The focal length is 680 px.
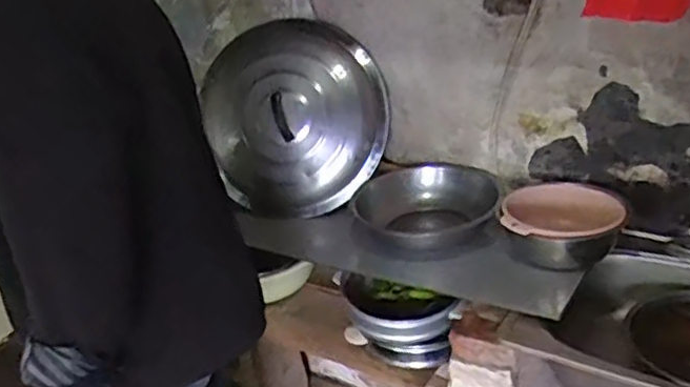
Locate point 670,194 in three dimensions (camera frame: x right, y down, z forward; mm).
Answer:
(585, 1, 1232)

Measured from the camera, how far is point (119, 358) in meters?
0.917

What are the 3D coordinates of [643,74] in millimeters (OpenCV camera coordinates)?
(508, -203, 1171)

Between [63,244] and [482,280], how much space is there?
70.7 cm

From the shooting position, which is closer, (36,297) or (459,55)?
(36,297)

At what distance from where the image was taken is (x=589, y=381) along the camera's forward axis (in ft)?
3.312

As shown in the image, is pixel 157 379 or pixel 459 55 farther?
pixel 459 55

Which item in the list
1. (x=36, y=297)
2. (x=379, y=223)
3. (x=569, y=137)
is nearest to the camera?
(x=36, y=297)

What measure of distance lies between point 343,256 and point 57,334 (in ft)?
2.505

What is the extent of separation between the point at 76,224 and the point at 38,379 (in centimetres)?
19.8

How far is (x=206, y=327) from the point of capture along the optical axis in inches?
40.48

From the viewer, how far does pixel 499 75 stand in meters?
1.322

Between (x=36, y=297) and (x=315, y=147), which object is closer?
(x=36, y=297)

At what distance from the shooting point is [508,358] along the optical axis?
3.453 feet

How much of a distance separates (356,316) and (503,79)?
21.35 inches

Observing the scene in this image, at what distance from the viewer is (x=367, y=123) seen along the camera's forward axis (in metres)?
1.496

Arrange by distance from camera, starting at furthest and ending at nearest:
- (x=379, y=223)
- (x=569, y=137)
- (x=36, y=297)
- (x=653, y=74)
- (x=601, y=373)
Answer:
1. (x=379, y=223)
2. (x=569, y=137)
3. (x=653, y=74)
4. (x=601, y=373)
5. (x=36, y=297)

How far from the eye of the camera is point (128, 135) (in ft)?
2.872

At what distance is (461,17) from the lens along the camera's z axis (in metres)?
1.372

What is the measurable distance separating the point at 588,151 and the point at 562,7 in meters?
0.272

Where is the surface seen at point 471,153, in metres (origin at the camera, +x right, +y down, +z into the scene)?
(0.267, -0.085, 1.441)

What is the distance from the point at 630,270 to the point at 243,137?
812 mm

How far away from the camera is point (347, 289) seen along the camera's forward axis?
1.442m
